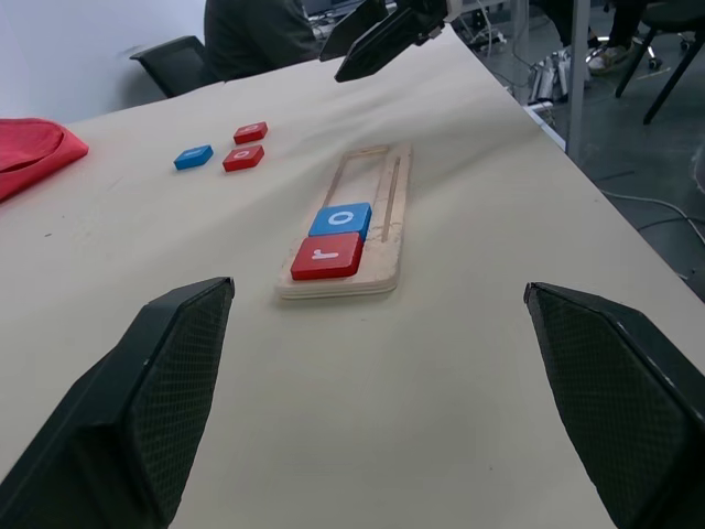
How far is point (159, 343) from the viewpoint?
6.6 cm

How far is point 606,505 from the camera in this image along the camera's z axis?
0.07 meters

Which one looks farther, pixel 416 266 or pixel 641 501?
pixel 416 266

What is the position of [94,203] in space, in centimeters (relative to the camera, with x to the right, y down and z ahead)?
(-23.8, -5.8, 39.5)

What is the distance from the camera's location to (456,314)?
172 mm

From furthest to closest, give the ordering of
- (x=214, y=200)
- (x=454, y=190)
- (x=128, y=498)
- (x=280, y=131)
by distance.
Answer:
(x=280, y=131) > (x=214, y=200) > (x=454, y=190) > (x=128, y=498)

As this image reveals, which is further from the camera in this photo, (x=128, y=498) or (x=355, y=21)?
(x=355, y=21)

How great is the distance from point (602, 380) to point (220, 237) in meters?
0.24

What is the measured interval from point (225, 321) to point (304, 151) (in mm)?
283

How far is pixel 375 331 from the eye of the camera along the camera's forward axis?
0.579 feet

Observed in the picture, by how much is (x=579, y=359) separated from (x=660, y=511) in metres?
0.03

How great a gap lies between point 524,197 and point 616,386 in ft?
0.58

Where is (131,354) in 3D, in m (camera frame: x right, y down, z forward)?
(-0.033, 0.013, 0.064)

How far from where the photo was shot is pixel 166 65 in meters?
0.98

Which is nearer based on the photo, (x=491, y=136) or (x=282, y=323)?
(x=282, y=323)

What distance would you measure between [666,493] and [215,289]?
84 mm

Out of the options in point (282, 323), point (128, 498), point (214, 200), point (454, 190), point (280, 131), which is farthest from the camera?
point (280, 131)

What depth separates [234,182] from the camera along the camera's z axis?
0.35 meters

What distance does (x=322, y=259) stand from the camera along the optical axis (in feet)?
0.67

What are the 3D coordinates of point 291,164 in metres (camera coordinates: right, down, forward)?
(-0.049, -0.082, 0.347)

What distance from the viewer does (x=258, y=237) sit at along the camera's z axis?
0.27 meters

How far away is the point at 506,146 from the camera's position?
0.28 m

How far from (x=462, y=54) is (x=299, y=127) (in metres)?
0.22
